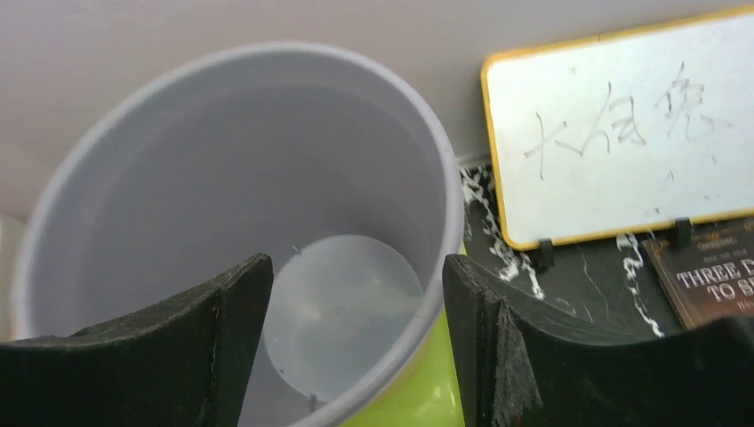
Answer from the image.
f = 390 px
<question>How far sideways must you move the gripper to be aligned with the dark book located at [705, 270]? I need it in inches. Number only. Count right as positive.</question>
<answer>14.2</answer>
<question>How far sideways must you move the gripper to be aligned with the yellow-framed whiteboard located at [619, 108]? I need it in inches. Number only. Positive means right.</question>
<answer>10.6</answer>
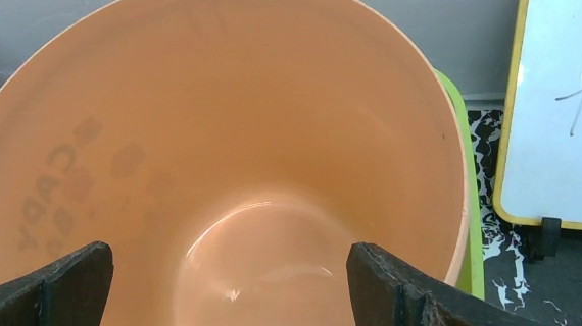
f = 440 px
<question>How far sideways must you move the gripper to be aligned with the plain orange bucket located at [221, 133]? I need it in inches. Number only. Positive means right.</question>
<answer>-0.5</answer>
